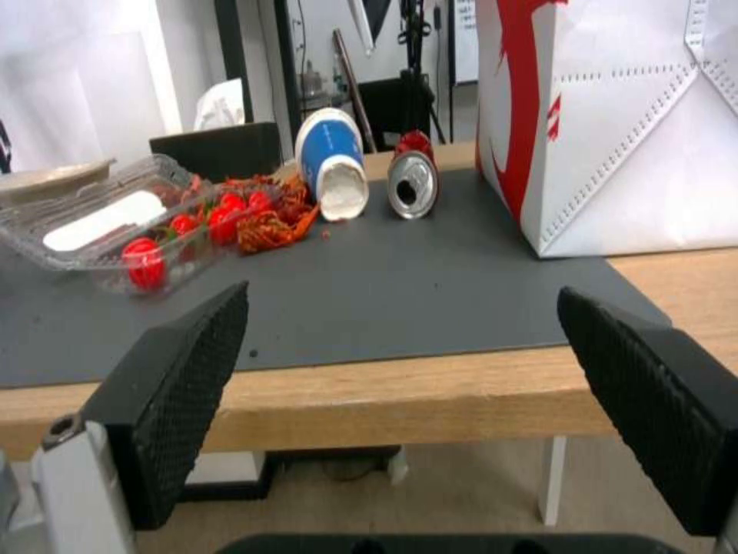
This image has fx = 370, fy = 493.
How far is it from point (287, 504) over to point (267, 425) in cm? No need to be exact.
101 cm
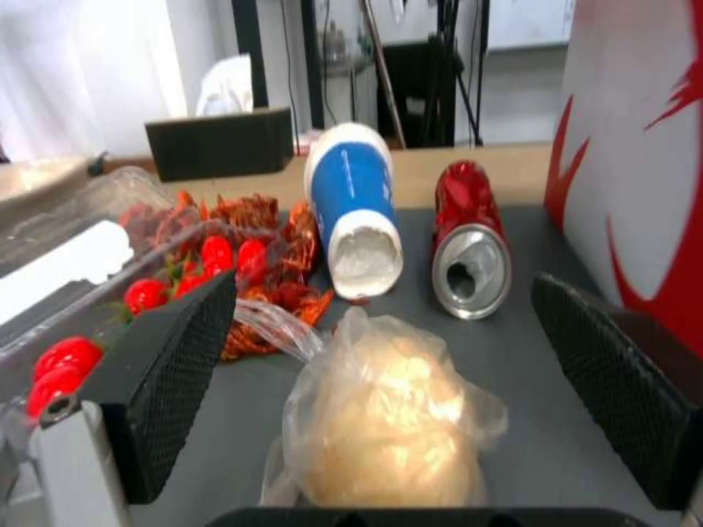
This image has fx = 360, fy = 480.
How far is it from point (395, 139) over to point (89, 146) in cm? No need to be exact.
212 cm
